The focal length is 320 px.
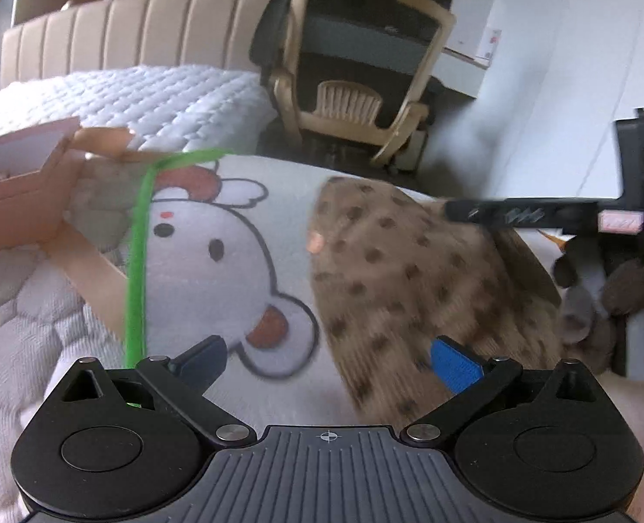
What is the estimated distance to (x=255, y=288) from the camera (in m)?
0.23

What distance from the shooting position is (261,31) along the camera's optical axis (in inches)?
29.11

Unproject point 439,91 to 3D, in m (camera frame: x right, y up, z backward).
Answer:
(0.396, 0.577, -0.945)

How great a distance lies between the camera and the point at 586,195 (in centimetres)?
71.7

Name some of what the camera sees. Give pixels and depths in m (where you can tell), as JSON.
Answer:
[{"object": "open cardboard box", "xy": [28, 200]}, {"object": "small pale button", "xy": [315, 243], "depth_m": 0.215}]

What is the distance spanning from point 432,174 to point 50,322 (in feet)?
5.99

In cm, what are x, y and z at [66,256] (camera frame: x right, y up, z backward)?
(-21.0, 0.4, -20.6)

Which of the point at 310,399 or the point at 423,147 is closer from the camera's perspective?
the point at 310,399

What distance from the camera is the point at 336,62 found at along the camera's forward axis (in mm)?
860

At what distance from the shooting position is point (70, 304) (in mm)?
178

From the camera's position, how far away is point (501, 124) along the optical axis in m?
1.11

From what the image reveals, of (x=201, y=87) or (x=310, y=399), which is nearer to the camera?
(x=310, y=399)

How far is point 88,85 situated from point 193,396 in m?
1.12

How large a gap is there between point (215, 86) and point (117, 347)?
79.7 cm

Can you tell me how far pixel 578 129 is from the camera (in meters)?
0.72

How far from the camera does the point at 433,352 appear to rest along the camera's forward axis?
5.46 inches

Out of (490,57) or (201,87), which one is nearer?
(201,87)

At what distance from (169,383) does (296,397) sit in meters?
0.11
